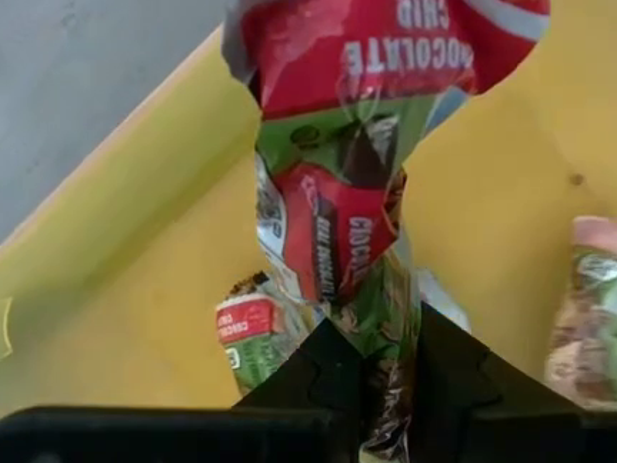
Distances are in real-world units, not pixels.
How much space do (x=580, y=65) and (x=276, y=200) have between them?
14.4 cm

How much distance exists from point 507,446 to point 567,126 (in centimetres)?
14.9

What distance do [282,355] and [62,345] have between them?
76 mm

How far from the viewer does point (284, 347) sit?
15.9 centimetres

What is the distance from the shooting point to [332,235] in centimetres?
6.8

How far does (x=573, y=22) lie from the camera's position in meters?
0.158

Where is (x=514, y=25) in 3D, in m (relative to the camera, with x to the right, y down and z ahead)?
(0.029, -0.029, 0.065)

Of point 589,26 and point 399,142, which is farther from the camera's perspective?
point 589,26

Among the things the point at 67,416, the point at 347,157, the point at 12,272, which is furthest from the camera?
the point at 12,272

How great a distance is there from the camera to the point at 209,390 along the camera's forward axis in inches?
7.38

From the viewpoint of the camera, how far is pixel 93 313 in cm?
17.7

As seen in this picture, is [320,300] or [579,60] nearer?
[320,300]

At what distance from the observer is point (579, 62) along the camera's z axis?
0.521 feet

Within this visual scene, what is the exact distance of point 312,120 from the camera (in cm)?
6.1

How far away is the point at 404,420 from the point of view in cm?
7.8

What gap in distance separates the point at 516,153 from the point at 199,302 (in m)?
0.132

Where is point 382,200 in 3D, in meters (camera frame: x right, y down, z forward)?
(0.010, -0.004, 0.065)

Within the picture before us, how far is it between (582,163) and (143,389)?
0.596ft

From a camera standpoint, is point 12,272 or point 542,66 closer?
point 12,272

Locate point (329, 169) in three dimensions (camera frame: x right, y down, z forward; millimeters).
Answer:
(3, -8, 63)

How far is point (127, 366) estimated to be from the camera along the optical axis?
17.8 centimetres

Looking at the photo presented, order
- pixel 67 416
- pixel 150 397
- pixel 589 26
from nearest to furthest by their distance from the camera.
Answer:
pixel 67 416 < pixel 589 26 < pixel 150 397

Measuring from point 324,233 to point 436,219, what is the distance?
11.1cm
